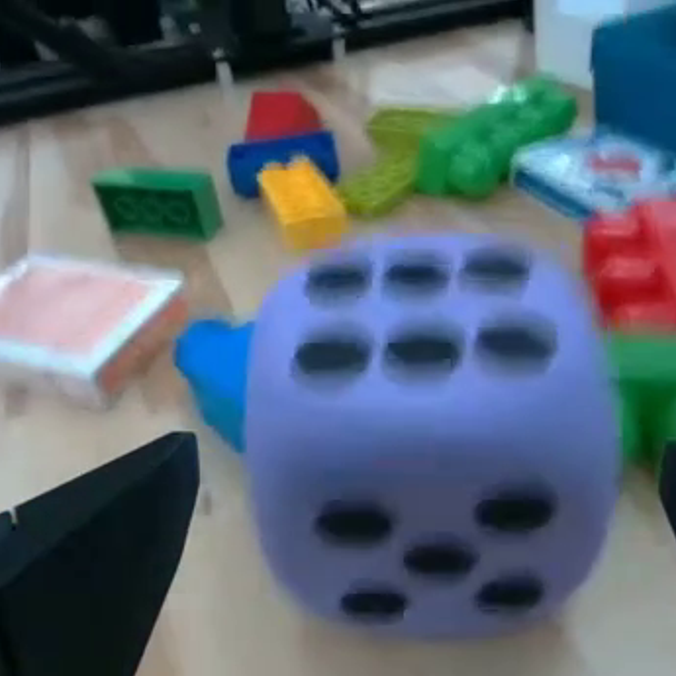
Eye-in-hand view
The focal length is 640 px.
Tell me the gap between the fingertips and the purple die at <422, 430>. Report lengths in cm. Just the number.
0.8
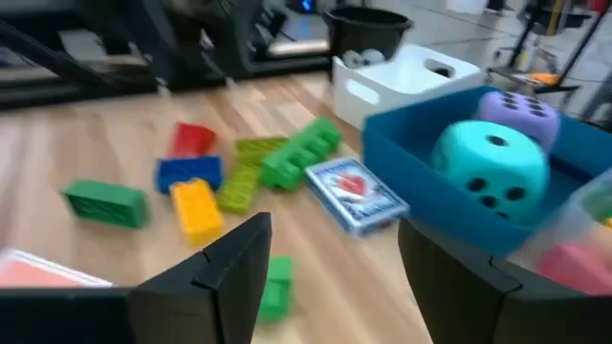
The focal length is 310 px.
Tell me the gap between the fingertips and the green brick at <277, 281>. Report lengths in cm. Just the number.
12.7
